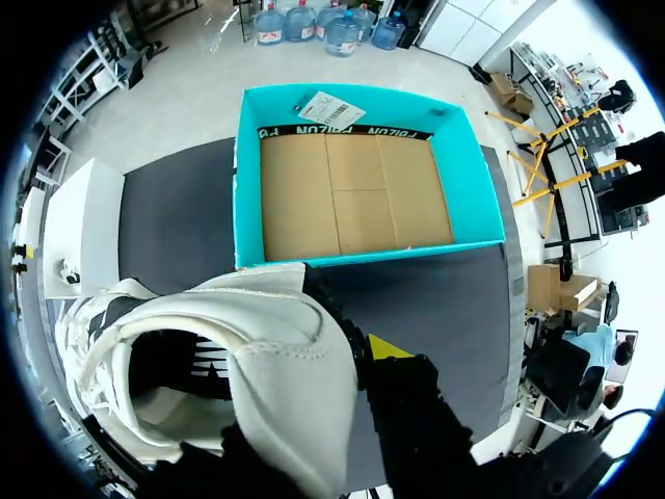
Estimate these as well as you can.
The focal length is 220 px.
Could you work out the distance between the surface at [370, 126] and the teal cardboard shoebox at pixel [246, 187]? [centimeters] 28.6
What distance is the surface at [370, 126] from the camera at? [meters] 0.399
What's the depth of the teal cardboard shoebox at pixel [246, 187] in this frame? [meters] 0.275
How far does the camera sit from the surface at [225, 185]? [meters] 0.372
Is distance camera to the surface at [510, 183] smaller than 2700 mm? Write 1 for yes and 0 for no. 1
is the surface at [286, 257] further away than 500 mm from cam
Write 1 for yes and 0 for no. 0
